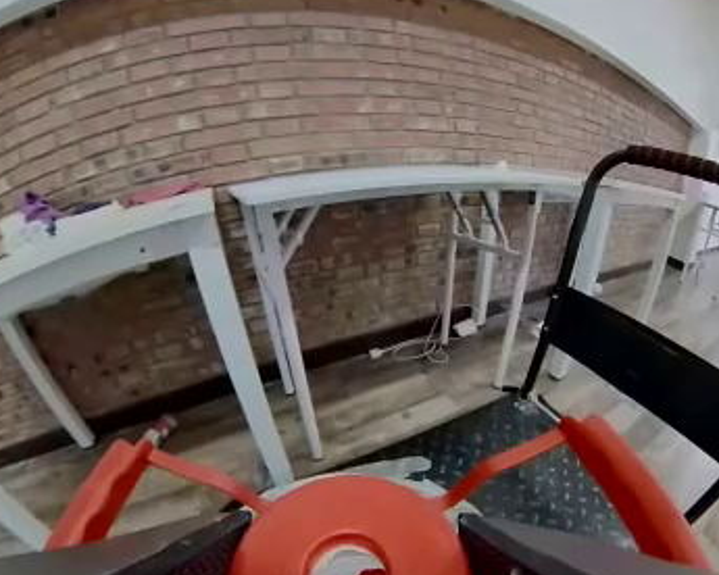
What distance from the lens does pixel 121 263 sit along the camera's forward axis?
0.409 metres

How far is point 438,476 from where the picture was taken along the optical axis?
1.925 ft

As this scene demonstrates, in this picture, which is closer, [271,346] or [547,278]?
[271,346]

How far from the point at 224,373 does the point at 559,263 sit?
1.889 meters

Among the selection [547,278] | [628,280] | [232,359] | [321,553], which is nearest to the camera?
[321,553]

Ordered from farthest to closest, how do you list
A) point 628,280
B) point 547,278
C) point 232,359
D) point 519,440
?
point 628,280 > point 547,278 > point 519,440 > point 232,359

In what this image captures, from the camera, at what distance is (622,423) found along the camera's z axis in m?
0.850

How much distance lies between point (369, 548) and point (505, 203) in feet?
5.222

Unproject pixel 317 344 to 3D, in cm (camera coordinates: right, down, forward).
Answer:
(-16.8, 22.8, 125.0)

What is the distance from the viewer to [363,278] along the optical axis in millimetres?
1248

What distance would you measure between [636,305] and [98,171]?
2.814m

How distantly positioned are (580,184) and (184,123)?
42.63 inches

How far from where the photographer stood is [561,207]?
159.1cm

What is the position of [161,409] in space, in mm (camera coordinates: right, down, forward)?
(-788, 446, 1045)

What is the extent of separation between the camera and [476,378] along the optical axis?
1.151m

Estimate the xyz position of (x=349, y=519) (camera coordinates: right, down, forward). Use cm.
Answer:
(-0.2, 5.8, 6.5)

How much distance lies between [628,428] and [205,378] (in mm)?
1573

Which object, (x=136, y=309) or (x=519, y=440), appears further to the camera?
(x=136, y=309)

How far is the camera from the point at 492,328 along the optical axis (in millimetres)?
1510

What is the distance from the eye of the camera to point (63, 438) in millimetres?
880

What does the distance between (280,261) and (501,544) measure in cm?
60.2

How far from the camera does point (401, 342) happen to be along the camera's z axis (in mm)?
1416

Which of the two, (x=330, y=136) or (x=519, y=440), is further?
(x=330, y=136)
